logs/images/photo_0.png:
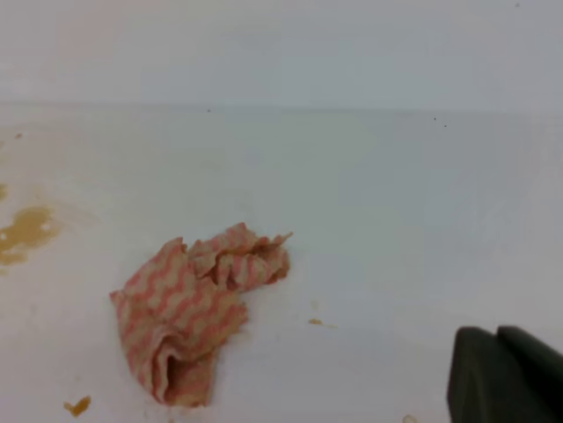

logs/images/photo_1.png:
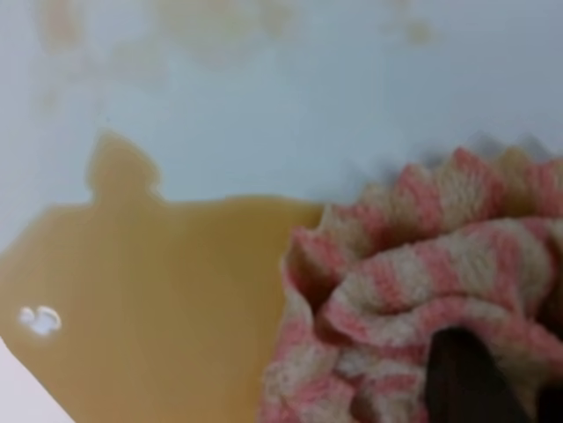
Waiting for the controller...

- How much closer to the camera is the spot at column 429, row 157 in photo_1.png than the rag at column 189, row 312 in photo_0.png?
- 8.2 in.
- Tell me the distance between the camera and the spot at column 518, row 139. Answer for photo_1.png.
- ~5.3 in.
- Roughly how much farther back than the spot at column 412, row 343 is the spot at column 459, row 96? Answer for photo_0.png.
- ~10.7 in.
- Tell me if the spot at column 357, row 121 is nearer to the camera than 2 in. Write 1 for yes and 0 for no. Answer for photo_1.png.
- 0
